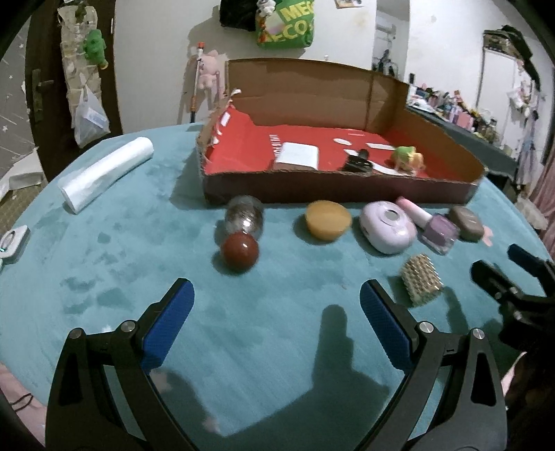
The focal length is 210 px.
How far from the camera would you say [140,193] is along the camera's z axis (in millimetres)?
207

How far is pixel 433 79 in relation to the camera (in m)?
1.061

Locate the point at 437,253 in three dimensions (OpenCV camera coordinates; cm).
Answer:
(15.3, 3.0, 15.8)

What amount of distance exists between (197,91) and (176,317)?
1.355 meters

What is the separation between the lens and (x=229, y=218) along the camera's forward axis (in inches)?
5.94

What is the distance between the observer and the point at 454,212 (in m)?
0.185

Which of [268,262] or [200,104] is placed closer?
[268,262]

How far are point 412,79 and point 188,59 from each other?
157.0 centimetres

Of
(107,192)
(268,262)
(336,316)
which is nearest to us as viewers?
(336,316)

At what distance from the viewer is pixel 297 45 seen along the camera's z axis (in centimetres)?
91.3

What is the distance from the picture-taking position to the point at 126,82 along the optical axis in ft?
3.106

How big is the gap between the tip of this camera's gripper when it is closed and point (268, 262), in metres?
0.020

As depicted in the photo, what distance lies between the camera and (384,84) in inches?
13.05

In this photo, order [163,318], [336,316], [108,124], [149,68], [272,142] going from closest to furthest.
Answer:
[163,318] < [336,316] < [272,142] < [108,124] < [149,68]

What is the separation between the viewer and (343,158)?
28.3 cm

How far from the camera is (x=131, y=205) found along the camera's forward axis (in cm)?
19.1

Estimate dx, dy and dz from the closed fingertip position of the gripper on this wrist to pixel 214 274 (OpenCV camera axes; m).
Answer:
(-0.041, 0.001, 0.008)

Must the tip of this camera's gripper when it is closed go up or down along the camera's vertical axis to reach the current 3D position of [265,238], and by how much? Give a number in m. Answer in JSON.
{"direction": "up", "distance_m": 0.022}

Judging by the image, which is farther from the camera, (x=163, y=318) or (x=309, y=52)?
(x=309, y=52)

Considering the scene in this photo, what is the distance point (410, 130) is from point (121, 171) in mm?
502

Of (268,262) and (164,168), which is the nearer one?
(268,262)

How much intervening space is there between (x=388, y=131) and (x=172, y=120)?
133.0 centimetres

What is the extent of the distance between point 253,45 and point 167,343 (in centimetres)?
140.7

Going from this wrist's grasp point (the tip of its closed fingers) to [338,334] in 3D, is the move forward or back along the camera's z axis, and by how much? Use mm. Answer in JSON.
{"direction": "back", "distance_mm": 21}

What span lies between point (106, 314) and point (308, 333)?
5.29 inches

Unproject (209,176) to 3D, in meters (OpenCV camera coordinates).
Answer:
(-0.053, -0.036, 0.165)

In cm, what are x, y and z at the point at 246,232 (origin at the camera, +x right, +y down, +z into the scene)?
(-2.0, 0.7, 14.6)
